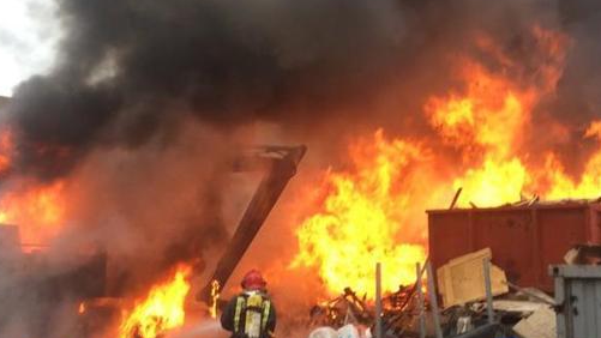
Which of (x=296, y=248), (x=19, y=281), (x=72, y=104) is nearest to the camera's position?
(x=19, y=281)

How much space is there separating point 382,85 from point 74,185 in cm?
555

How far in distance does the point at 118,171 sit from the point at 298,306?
3.59m

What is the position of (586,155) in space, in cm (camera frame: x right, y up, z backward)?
(614, 29, -1685)

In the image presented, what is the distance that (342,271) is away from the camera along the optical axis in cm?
1390

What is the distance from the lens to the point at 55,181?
1173 centimetres

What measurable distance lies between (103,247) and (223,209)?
269 centimetres

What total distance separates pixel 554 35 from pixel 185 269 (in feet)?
27.2

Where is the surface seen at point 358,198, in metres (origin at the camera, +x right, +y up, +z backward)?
(1.11, -0.57, -14.95)

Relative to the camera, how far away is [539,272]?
34.0 ft

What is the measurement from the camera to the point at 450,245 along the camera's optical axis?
11.4 metres

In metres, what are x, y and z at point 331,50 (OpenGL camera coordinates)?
(0.50, 1.90, -12.57)

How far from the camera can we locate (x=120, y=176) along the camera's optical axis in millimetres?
11980

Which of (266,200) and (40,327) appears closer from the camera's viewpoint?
(40,327)

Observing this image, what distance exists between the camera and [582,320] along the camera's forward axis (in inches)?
267

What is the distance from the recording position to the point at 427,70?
14.2 m

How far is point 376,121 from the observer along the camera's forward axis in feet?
47.5

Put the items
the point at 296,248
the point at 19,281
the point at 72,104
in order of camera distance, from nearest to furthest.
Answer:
the point at 19,281, the point at 72,104, the point at 296,248

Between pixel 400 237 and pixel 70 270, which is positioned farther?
pixel 400 237

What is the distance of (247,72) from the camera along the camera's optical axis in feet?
41.2

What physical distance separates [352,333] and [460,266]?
308 cm

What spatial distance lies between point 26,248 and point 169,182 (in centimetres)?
259

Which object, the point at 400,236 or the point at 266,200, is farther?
the point at 400,236
